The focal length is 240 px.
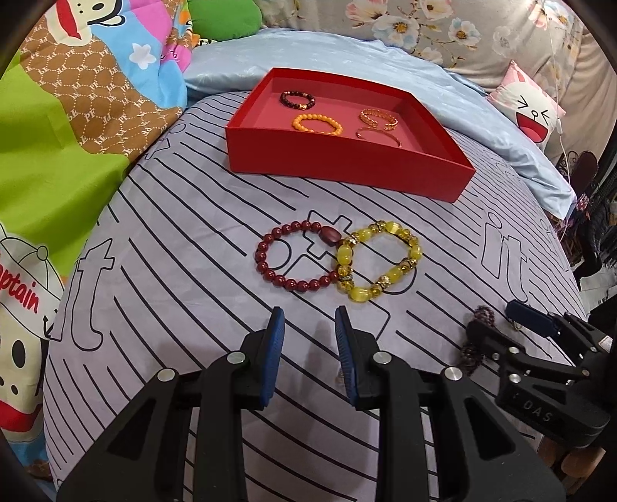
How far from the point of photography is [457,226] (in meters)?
0.206

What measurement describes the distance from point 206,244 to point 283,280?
64mm

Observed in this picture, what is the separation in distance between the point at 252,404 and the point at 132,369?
0.337ft

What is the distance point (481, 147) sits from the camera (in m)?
0.357

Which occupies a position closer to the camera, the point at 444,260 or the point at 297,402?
the point at 297,402

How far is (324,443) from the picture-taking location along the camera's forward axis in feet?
0.330

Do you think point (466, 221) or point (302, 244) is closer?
point (302, 244)

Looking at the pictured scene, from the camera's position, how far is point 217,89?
0.322 metres

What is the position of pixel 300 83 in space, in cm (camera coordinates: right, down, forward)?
(-1.4, -27.3, 31.9)

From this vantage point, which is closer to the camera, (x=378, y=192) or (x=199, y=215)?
(x=199, y=215)

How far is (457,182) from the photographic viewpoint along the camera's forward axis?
7.80 inches

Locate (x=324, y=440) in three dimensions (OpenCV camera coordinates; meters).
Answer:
(0.009, 0.105, 0.102)

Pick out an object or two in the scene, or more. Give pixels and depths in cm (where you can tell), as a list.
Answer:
- red tray (347, 170): 20.1 cm
- white pillow (534, 112)
- yellow bead bracelet (378, 263)
- striped gray sheet (193, 270): 14.9 cm
- bright cartoon blanket (69, 128)
- dark red bead bracelet (293, 263)

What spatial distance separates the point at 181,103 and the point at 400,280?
37.8cm

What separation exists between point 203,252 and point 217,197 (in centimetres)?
5.6

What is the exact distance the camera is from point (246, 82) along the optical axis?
31.7 centimetres

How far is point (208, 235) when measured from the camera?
6.52 inches

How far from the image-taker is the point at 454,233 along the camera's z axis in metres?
0.199
